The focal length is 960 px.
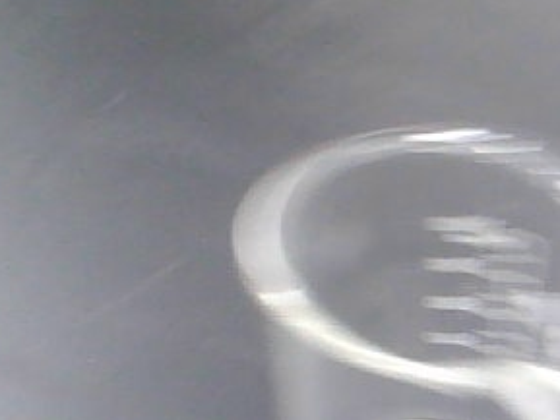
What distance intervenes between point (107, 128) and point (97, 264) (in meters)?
0.06

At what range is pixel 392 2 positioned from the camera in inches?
14.25

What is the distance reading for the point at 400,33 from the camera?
0.34 meters

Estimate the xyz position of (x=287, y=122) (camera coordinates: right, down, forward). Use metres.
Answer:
(0.003, -0.027, 0.304)

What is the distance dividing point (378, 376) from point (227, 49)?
0.519 feet

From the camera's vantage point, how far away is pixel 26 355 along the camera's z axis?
0.765 feet

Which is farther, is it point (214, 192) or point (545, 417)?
point (214, 192)

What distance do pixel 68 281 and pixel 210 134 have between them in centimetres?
7.0

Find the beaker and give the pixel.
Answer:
[452, 390]

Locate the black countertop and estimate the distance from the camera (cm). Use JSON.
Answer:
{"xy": [26, 119], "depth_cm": 30.7}

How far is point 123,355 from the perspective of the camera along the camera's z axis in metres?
0.23

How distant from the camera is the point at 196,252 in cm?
25.9

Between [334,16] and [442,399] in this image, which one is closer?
[442,399]

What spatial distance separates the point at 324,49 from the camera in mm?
337

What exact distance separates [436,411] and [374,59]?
17.1 centimetres

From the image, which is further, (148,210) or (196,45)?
(196,45)

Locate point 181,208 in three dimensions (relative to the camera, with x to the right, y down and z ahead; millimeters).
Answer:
(-27, 0, 273)

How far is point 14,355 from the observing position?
0.766 feet

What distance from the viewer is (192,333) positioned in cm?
23.7
